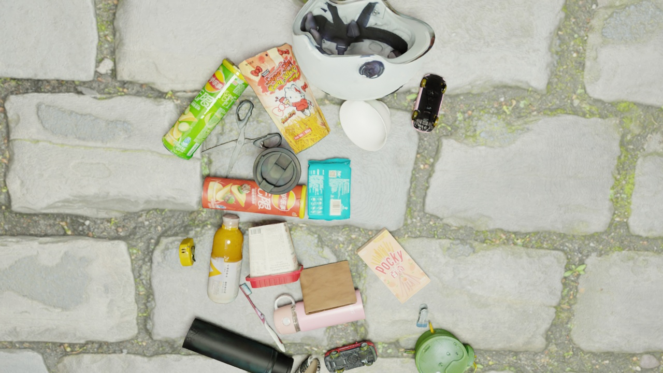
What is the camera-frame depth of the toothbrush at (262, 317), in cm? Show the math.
Edges: (241, 283), (284, 352)
Actual span across the view: about 18.4 cm
Apparent span = sqrt((284 - 241)^2 + (352 - 283)^2) = 81 px
Focal length: about 480 px
Depth = focal length * actual span / apparent span = 480 * 18.4 / 81 = 109.0 cm
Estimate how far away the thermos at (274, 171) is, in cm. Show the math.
Edges: (253, 170), (300, 170)
Actual span across the view: about 9.6 cm
Apparent span = 300 - 253 = 47 px
Depth = focal length * actual span / apparent span = 480 * 9.6 / 47 = 98.0 cm
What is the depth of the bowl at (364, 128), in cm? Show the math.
Edges: (340, 122), (391, 122)
Actual span across the view: about 10.4 cm
Apparent span = 391 - 340 = 51 px
Depth = focal length * actual span / apparent span = 480 * 10.4 / 51 = 97.9 cm
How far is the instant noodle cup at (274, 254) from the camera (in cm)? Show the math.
Edges: (275, 223), (274, 285)
Actual span across the view: about 13.3 cm
Apparent span = sqrt((275 - 274)^2 + (285 - 223)^2) = 62 px
Depth = focal length * actual span / apparent span = 480 * 13.3 / 62 = 103.0 cm
